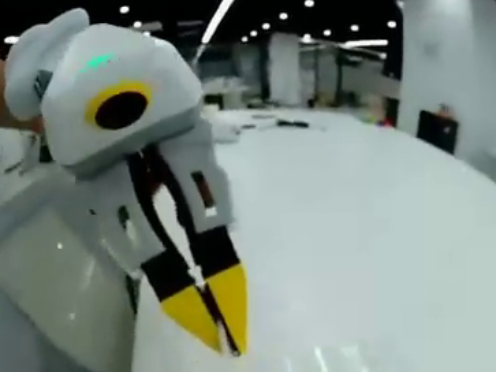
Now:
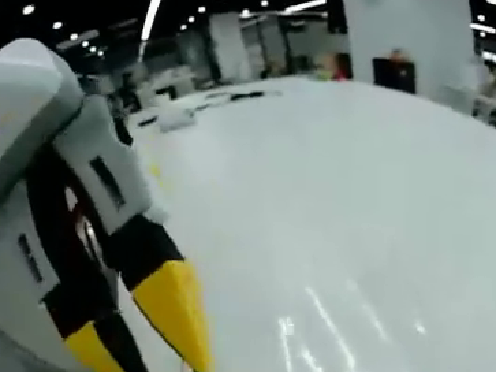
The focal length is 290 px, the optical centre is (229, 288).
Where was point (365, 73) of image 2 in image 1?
[410, 123]
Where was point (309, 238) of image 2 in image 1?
[327, 285]
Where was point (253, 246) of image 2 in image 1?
[275, 281]
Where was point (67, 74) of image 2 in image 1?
moved
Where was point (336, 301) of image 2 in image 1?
[340, 350]
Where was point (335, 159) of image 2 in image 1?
[366, 210]
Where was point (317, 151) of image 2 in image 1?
[351, 198]
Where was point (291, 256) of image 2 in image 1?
[308, 298]
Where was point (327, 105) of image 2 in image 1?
[368, 152]
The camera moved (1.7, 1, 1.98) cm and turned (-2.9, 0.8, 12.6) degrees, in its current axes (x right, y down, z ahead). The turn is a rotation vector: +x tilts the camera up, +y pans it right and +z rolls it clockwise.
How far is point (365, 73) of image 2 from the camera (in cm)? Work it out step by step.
Same point in image 1: (410, 123)
Lens distortion: too large to triangulate
Depth by eye ≈ 205.1 cm
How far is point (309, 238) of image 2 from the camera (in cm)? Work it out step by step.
Same point in image 1: (327, 285)
Lens distortion: small
Without the rotation = (327, 285) rotated by (2.9, -0.8, -12.6) degrees = (318, 250)
Parallax in y = 250 - 238 = 12 px
Pixels from centre = 250 - 288 = -38 px
Depth = (focal length * move down - pixels from centre * move ahead) / parallax = (290 * 1 - (-38) * 1.98) / 12 = (290 - (-75.24)) / 12 = 365.24 / 12 = 30.4 cm
